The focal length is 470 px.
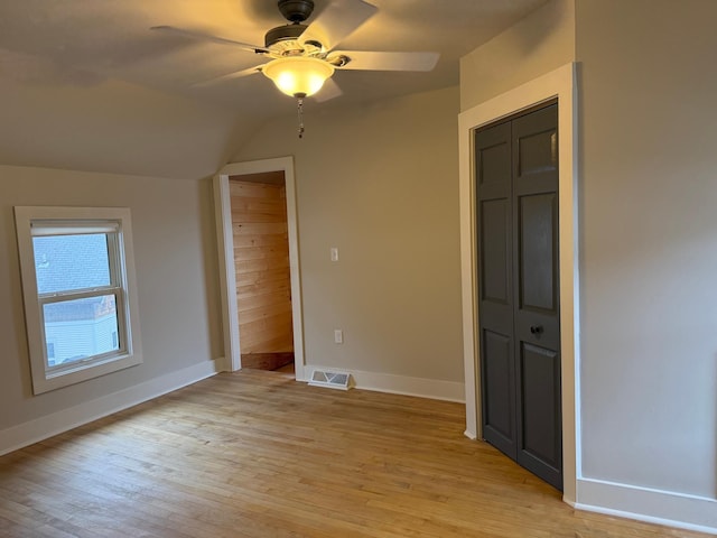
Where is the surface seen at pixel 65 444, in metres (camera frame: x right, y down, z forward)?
(-1.98, 1.18, 3.15)

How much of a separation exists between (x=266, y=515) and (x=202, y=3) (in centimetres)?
236

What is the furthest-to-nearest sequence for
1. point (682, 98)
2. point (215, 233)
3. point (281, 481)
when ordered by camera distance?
1. point (215, 233)
2. point (281, 481)
3. point (682, 98)

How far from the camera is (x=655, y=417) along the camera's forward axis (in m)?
2.05

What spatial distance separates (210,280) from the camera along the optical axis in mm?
4629

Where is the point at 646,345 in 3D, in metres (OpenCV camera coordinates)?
(1.26, 0.34, 2.04)

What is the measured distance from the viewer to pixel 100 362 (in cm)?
364

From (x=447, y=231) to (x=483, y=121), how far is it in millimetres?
1051

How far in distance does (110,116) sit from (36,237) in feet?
3.31

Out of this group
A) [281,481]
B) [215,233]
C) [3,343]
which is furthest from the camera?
[215,233]

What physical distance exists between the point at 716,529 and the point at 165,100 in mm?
3907

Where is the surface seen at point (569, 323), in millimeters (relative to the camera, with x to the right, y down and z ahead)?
(984, 253, 2174)

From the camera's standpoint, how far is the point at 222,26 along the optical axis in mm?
2227

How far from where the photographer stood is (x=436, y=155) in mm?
3518

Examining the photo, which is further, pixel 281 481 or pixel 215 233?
pixel 215 233

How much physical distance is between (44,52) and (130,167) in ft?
4.67

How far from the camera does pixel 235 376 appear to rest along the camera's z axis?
4.55 m

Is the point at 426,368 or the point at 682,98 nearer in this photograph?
the point at 682,98

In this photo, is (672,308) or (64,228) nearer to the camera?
(672,308)

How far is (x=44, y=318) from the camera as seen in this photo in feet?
10.9

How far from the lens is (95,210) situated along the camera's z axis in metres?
3.58

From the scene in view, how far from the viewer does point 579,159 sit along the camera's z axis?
2.10m

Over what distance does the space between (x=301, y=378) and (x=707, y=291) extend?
10.5ft
